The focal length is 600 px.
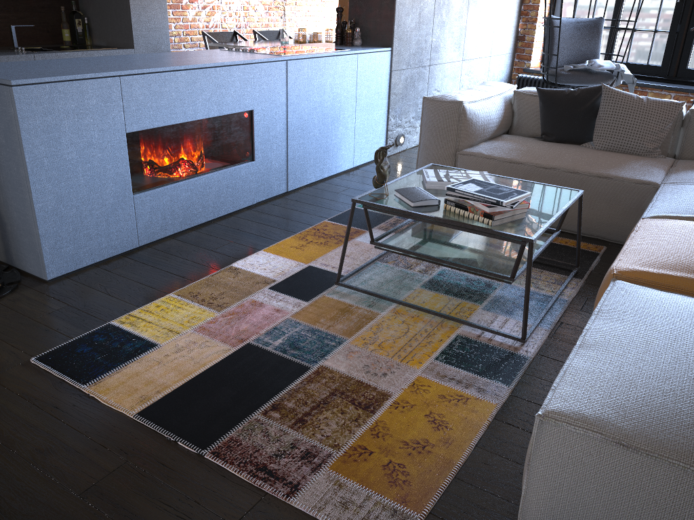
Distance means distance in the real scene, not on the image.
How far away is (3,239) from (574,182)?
2832 mm

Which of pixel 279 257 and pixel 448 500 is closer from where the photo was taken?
pixel 448 500

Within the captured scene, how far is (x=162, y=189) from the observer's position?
2.99 m

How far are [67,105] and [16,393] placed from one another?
3.95 feet

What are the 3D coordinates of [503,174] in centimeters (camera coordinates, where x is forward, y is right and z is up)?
(345, 90, 51)

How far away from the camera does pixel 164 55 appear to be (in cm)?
337

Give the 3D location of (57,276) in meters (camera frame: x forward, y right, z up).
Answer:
(2.61, -1.26, -0.06)

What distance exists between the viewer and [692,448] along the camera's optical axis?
1.20 metres

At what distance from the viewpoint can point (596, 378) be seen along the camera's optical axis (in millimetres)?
1416

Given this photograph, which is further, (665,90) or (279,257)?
(665,90)

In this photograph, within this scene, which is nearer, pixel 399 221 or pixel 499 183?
pixel 499 183

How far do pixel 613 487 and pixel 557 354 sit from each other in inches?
38.2

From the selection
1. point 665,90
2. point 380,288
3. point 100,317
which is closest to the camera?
point 100,317

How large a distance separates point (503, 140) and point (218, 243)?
6.22 feet

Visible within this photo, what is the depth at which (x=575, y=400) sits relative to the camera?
134 centimetres

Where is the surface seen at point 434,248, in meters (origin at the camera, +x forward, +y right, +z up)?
(2.57, 0.37, 0.06)

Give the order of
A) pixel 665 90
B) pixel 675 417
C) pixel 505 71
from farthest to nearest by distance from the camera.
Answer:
pixel 505 71 > pixel 665 90 > pixel 675 417

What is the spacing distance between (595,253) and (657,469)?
2.04m

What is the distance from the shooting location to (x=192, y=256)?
290 cm

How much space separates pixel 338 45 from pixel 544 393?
11.1ft

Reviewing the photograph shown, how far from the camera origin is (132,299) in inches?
97.3

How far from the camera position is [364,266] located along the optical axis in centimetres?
279

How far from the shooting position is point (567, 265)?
2.88m
